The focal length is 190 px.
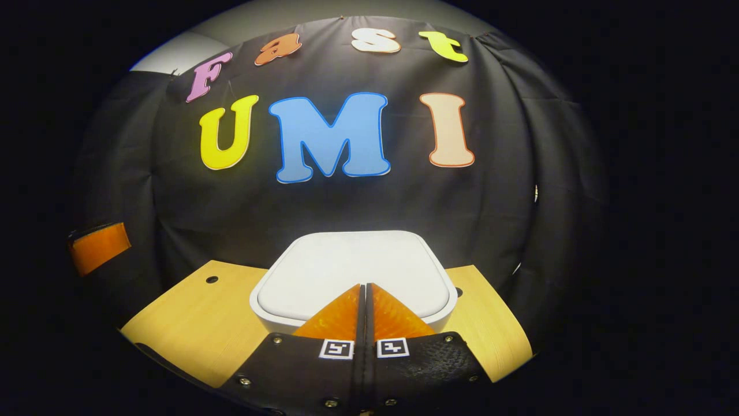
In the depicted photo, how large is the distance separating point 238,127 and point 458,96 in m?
0.72

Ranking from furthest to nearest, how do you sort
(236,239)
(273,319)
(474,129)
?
1. (236,239)
2. (474,129)
3. (273,319)

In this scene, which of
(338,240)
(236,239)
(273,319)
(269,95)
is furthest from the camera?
(236,239)

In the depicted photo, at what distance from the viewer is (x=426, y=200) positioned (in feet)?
1.75

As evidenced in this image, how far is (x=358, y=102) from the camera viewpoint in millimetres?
429

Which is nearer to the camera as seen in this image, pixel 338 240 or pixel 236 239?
pixel 338 240

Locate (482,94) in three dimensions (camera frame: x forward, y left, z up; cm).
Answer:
(41.8, -41.3, 47.2)

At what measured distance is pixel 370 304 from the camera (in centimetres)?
11.2

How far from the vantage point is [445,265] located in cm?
60.5

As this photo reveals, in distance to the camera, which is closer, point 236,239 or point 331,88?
point 331,88

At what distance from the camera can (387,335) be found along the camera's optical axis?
3.00 inches

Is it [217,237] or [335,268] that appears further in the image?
[217,237]

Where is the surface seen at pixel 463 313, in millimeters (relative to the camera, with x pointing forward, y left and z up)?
(372, -261, -303)

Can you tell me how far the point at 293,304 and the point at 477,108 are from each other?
2.371 feet

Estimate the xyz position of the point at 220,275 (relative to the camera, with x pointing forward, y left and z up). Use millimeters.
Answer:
(472, 518, -254)

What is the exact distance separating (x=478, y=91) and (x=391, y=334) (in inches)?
29.74

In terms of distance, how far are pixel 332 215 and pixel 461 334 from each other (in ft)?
1.65

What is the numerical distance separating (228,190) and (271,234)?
0.729ft

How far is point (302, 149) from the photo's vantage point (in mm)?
460

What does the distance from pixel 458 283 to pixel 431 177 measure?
0.39 metres

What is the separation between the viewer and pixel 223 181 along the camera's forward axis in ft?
1.54

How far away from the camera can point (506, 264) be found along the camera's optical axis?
0.59 metres

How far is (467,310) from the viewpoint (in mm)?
379
